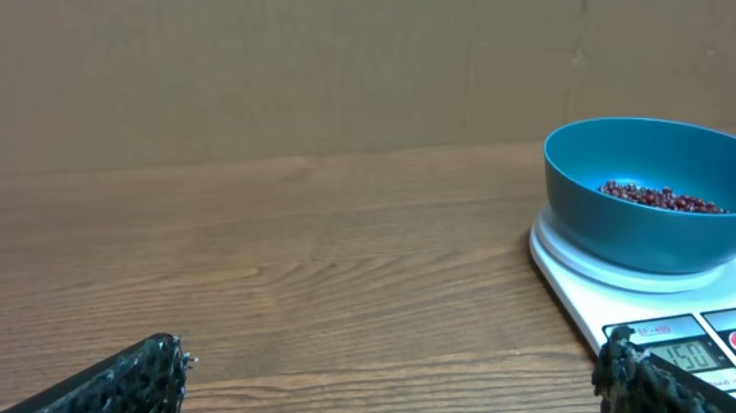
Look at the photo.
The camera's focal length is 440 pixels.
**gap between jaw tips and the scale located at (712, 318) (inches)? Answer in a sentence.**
The Euclidean distance from the gripper fingertips to the scale located at (712, 318) is 11.9 inches.

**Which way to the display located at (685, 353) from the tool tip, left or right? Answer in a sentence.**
The side of the gripper that the display located at (685, 353) is on is the right.

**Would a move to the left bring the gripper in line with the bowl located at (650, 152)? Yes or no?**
no

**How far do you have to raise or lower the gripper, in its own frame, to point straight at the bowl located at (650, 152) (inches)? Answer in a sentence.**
In gripper coordinates, the vertical correction needed to align with the bowl located at (650, 152) is 2.4 inches down.

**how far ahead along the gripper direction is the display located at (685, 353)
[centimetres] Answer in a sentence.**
Along the tool axis, the display located at (685, 353) sits beyond the tool tip by 13.9 centimetres.

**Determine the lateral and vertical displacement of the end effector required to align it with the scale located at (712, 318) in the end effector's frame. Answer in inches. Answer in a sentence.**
The sideways and vertical offset from the gripper's axis to the scale located at (712, 318) is 8.6 inches to the right and 5.1 inches down.

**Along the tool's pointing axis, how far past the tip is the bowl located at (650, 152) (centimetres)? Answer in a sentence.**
The forward offset of the bowl located at (650, 152) from the gripper's fingertips along the gripper's axis is 31.2 centimetres.

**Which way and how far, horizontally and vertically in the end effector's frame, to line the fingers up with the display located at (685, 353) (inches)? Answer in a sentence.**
The sideways and vertical offset from the gripper's axis to the display located at (685, 353) is 7.4 inches to the right and 5.4 inches down.

